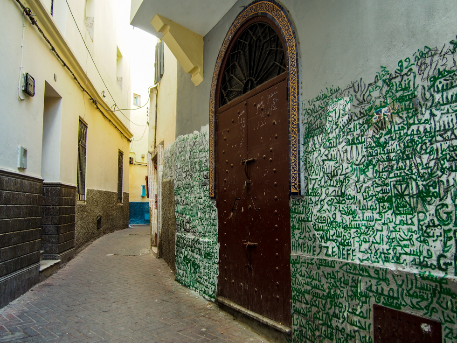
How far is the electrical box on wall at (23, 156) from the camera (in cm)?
512.9
